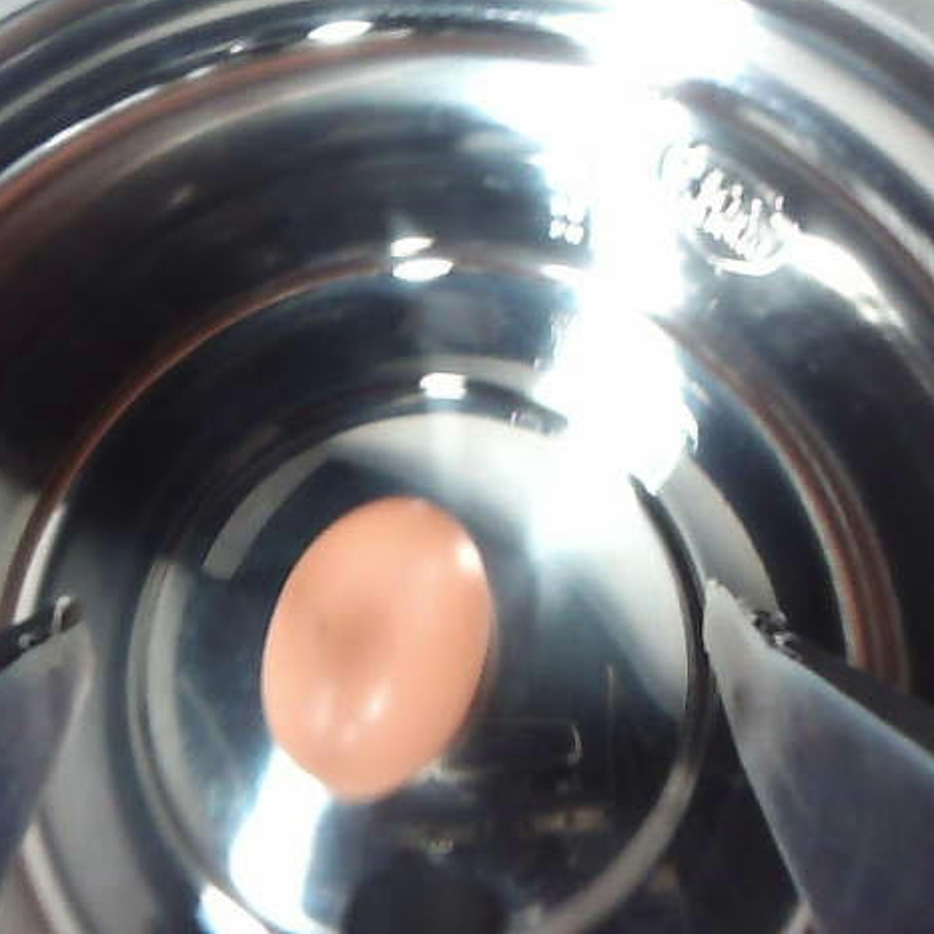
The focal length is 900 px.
The true width of the egg is 43 millimeters.
From the viewpoint of this photo, the egg is 172 millimeters away.
